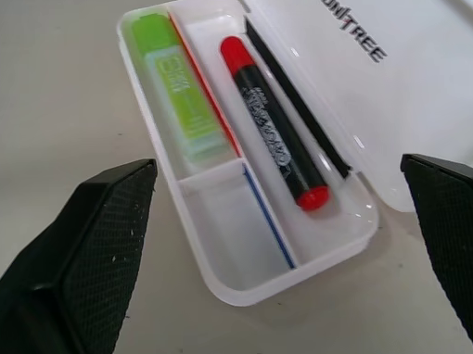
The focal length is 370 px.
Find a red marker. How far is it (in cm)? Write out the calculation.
Location: (305, 182)
Edge pixels: (259, 130), (285, 116)
Size in pixels = √((285 − 259)² + (130 − 116)²) = 30 px
Physical size ≈ 1.6 cm
Distance from the camera = focal length × physical size ÷ size in pixels = 370 × 1.6 ÷ 30 = 19.7 cm
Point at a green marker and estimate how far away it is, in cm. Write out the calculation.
Location: (199, 135)
Edge pixels: (158, 95), (194, 78)
Size in pixels = √((194 − 158)² + (95 − 78)²) = 40 px
Physical size ≈ 2.3 cm
Distance from the camera = focal length × physical size ÷ size in pixels = 370 × 2.3 ÷ 40 = 21.3 cm
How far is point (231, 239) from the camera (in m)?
0.177
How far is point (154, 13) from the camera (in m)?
0.248
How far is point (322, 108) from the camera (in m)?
0.205
